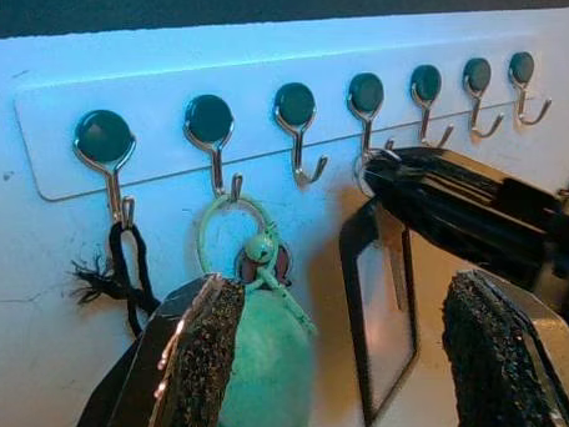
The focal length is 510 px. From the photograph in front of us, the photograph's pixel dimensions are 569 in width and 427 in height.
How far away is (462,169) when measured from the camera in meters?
0.203

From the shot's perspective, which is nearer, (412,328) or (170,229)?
(170,229)

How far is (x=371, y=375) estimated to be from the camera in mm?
230

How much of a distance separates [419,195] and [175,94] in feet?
0.335

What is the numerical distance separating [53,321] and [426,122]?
0.656ft

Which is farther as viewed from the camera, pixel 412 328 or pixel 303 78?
pixel 412 328

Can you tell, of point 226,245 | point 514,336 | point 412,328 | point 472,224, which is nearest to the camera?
point 514,336

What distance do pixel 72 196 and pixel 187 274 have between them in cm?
5.6

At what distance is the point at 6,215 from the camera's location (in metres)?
0.169

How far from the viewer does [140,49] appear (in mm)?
187

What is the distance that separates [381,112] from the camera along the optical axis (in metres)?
0.252

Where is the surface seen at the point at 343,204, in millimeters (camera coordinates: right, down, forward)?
(29, -5, 249)

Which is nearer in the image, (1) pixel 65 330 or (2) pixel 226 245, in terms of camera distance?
(1) pixel 65 330

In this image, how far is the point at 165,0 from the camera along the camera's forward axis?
0.190 meters

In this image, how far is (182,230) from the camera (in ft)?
0.677

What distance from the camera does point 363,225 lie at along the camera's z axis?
214mm

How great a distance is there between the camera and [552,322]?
8.0 cm

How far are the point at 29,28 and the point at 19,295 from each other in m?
0.089

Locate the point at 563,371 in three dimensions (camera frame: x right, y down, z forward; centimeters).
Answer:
(4.0, 2.2, 7.1)

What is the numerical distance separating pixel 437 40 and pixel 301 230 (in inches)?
4.94

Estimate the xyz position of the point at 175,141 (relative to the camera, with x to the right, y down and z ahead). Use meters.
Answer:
(-0.043, -0.028, 0.198)

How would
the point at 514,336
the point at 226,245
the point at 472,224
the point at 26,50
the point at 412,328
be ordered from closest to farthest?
the point at 514,336, the point at 26,50, the point at 472,224, the point at 226,245, the point at 412,328
